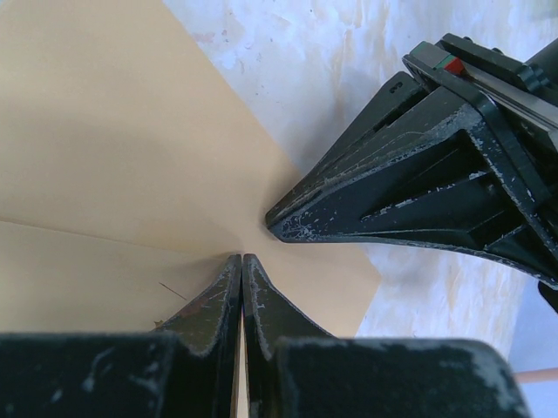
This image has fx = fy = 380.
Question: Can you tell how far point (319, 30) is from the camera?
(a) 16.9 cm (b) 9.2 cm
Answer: (a) 16.9 cm

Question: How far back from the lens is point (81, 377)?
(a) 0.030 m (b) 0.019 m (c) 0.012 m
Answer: (a) 0.030 m

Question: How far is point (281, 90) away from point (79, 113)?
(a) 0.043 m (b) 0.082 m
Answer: (b) 0.082 m

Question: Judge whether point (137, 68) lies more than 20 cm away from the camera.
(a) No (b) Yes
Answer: (a) No

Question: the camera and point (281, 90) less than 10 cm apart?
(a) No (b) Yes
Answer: (a) No

